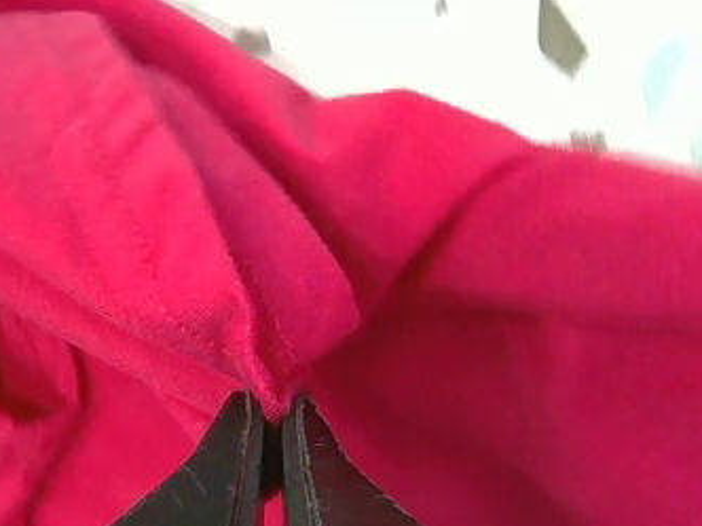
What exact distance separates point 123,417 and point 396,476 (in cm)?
7.7

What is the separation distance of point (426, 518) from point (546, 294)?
0.168ft

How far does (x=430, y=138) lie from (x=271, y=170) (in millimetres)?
34

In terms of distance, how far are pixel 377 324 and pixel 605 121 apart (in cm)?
5.9

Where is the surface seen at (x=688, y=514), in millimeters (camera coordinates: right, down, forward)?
(59, 44, 148)

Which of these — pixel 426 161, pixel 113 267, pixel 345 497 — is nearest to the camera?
pixel 345 497

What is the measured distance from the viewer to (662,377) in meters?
0.152

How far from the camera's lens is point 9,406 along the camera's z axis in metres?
0.212

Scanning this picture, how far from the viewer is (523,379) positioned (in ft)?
0.529

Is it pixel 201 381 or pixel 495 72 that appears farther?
pixel 495 72

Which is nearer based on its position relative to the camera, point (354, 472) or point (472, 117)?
point (354, 472)

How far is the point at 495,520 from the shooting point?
162mm

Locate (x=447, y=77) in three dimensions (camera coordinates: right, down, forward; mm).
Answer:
(20, -39, 180)

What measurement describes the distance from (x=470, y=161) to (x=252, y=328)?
5.6 cm

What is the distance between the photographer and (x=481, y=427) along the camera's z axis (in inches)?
6.46

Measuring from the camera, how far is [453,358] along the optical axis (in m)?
0.167

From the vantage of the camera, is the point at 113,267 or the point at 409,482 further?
the point at 409,482

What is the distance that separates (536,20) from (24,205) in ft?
0.349

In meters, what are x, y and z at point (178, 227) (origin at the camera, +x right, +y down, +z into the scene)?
(-0.030, -0.006, 0.142)

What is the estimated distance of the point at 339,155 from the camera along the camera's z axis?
0.172 metres

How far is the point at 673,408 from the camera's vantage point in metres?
0.151

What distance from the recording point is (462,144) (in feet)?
0.542

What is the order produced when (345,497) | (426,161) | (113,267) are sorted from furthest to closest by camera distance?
(426,161), (113,267), (345,497)
